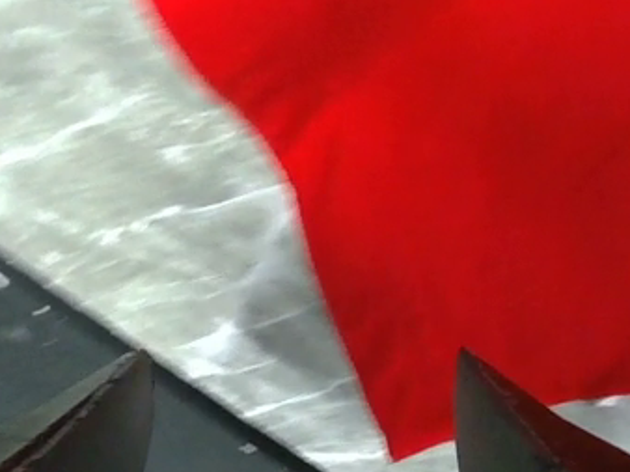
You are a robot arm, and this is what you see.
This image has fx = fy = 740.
To grasp the red cloth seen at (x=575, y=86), the jaws have to slide right.
The gripper's remaining advance to be level with the red cloth is 1 inch.
